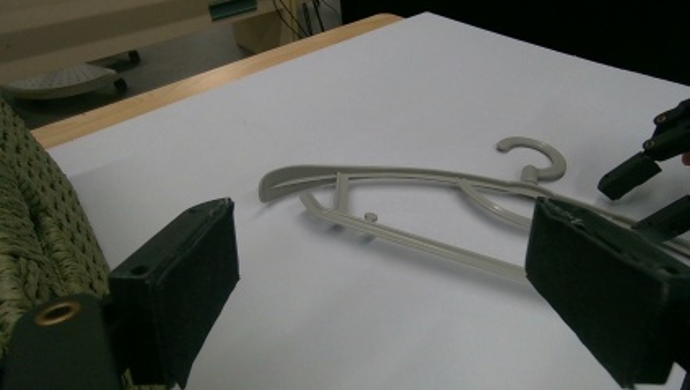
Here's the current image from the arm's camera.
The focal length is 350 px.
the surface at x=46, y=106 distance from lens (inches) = 61.1
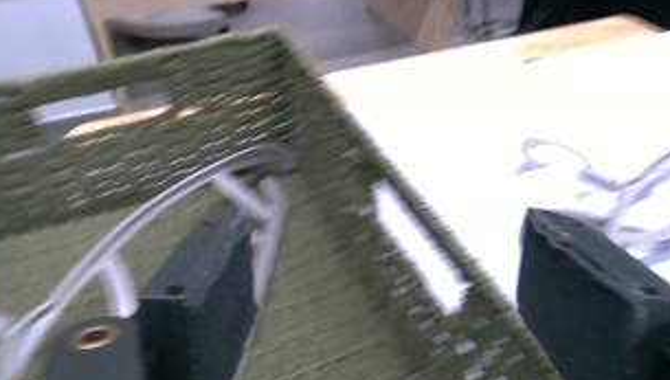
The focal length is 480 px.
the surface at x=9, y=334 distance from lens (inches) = 8.2
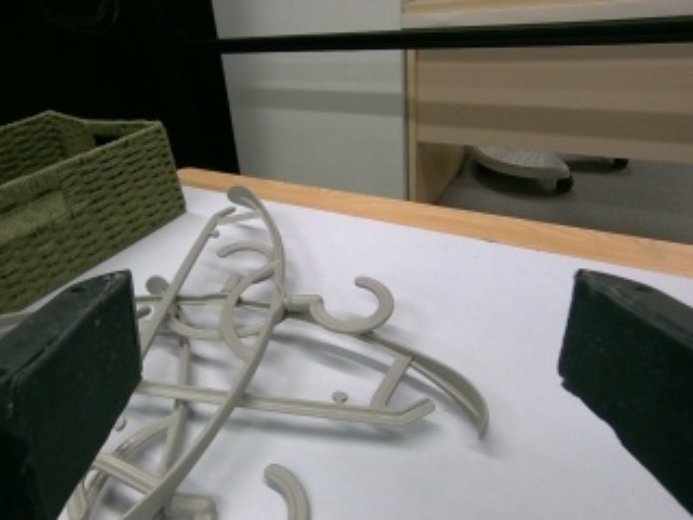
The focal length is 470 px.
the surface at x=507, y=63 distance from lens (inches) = 53.5
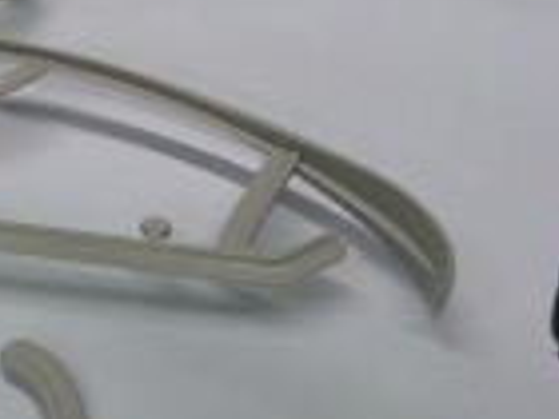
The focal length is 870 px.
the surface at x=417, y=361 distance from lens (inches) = 10.9
